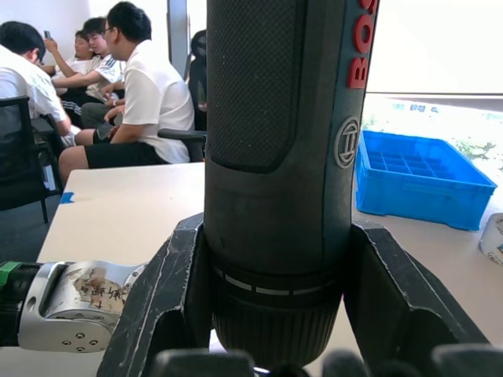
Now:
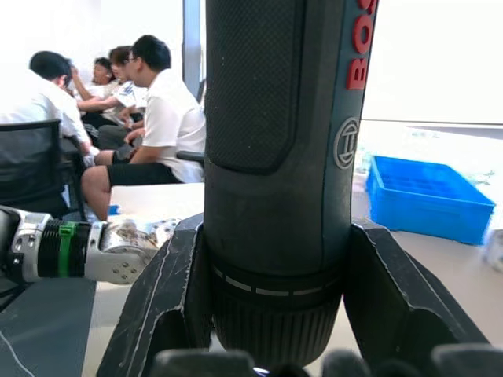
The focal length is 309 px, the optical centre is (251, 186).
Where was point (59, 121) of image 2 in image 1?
[28, 98]
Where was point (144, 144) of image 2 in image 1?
[124, 121]
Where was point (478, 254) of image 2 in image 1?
[473, 241]
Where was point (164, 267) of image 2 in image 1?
on the gripper
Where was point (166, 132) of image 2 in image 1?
[147, 108]
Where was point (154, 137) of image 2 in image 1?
[134, 114]
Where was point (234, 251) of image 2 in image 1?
on the gripper
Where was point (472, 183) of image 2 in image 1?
[469, 159]
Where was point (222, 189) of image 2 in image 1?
on the gripper
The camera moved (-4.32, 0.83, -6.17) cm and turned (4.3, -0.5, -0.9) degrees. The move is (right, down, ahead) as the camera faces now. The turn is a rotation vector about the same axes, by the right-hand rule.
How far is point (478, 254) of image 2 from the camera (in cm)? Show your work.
Match in image 1: (473, 241)
Lens distortion: small
With the camera's turn undone = (473, 241) rotated by (-4.3, 0.5, 0.9) degrees = (480, 269)
Parallax in y = 269 - 254 = 15 px
Pixels from centre = 269 - 186 = 83 px
Depth = (focal length · move down - pixels from centre · move ahead) / parallax = (309 · 0.83 - 83 · (-6.17)) / 15 = (256.47 - (-512.11)) / 15 = 768.58 / 15 = 51.2 cm
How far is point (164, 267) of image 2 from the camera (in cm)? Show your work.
Match in image 1: it moves with the camera, so can't triangulate
Depth ≈ 6.5 cm
